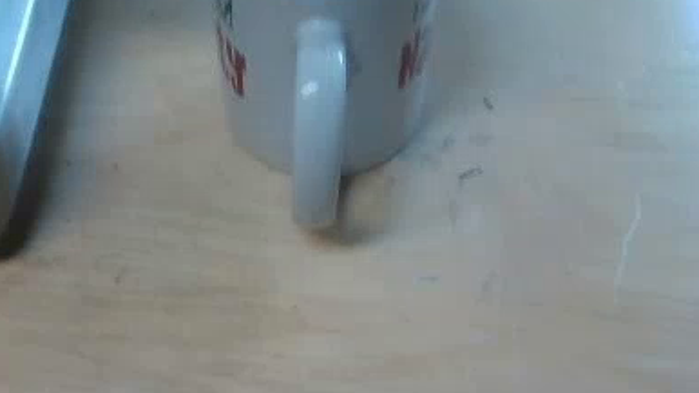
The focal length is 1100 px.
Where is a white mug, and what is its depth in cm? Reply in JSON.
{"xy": [326, 8], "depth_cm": 35.6}
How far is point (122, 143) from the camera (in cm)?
44.8
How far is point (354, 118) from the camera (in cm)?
40.3
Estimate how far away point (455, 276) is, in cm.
40.4
